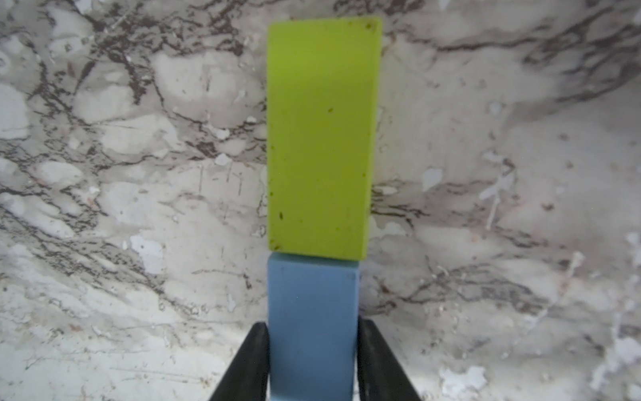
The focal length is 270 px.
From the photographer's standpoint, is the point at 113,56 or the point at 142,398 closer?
the point at 113,56

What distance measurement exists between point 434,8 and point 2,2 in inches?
5.97

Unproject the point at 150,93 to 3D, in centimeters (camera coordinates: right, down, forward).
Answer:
(-6.1, -3.6, 9.0)

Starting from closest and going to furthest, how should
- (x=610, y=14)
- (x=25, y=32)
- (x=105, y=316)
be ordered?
(x=610, y=14) → (x=25, y=32) → (x=105, y=316)

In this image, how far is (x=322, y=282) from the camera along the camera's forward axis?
0.079 meters

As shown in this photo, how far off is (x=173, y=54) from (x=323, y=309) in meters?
0.092

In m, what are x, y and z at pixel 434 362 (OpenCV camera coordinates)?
(0.040, 0.053, 0.101)

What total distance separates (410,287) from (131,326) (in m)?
0.118

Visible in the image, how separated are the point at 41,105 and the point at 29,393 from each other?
140mm

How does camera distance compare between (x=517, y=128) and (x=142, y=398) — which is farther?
(x=142, y=398)

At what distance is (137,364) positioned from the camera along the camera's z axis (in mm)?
120

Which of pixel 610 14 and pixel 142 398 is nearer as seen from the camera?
pixel 610 14

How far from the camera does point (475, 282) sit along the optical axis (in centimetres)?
9.2

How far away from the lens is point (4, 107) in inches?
3.90

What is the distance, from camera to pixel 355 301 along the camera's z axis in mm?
80

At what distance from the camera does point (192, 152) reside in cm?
9.3

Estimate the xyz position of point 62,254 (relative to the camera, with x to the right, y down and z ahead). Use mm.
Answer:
(-114, 22, 112)

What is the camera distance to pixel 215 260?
10.2cm

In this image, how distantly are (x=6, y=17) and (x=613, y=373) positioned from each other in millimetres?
240

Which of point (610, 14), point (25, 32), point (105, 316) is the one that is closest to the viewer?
point (610, 14)

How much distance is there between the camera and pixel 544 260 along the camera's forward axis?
0.088 m

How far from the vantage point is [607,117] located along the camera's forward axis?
3.01 inches

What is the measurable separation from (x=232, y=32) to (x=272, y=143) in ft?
0.126
